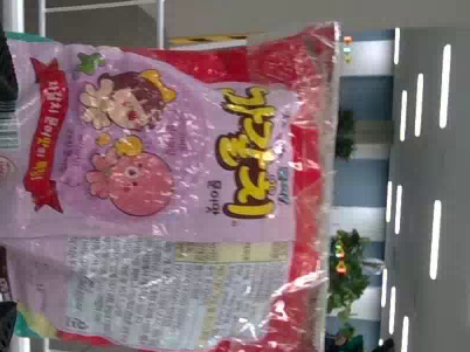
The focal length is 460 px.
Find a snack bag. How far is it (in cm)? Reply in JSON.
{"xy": [140, 201], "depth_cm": 18.5}
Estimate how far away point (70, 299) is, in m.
0.20
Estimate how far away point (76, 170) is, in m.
0.18
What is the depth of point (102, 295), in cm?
19.6
